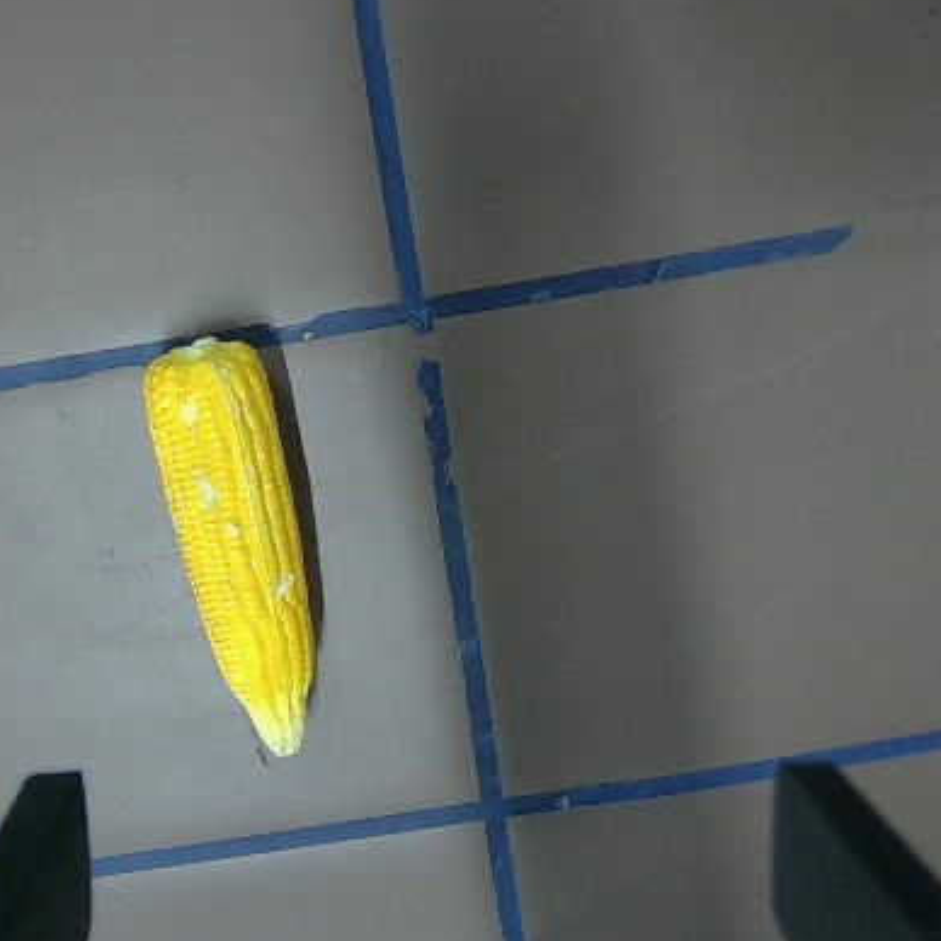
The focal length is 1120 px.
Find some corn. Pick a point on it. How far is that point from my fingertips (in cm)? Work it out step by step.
Where the fingertips would meet: at (421, 795), depth ≈ 16.0 cm
Corn: at (207, 389), depth ≈ 44.3 cm
Forward = object depth - fingertip depth = 44.3 - 16.0 = 28.3 cm
Right of the fingertips ≈ -6.2 cm
Down from the fingertips ≈ -5.9 cm
Distance = sqrt(forward^2 + right^2 + down^2) = sqrt(28.3^2 + (-6.2)^2 + (-5.9)^2) = 29.6 cm
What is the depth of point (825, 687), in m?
0.513
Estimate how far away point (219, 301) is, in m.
0.480
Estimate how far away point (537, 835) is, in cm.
53.0
